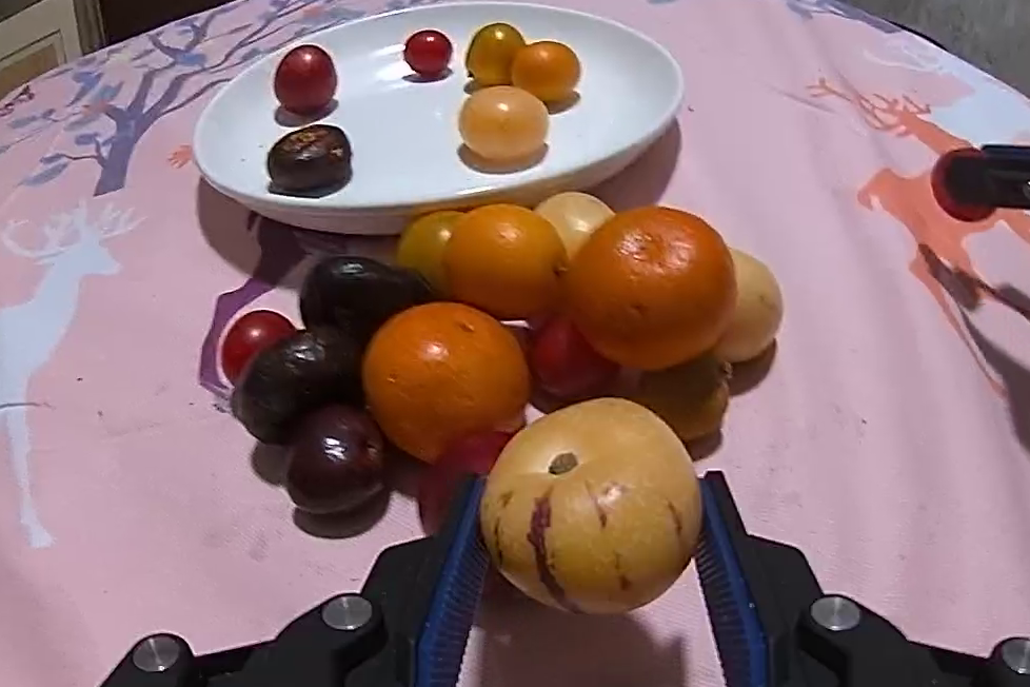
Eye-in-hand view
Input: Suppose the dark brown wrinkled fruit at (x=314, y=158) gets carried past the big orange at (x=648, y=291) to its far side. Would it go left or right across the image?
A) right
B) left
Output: A
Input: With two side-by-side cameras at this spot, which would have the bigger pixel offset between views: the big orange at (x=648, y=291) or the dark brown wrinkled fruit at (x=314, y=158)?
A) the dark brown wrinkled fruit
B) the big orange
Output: B
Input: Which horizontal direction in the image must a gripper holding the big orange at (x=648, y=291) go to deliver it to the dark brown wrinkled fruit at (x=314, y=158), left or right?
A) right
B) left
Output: B
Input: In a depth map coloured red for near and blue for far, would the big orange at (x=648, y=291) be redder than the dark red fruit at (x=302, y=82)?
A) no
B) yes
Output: B
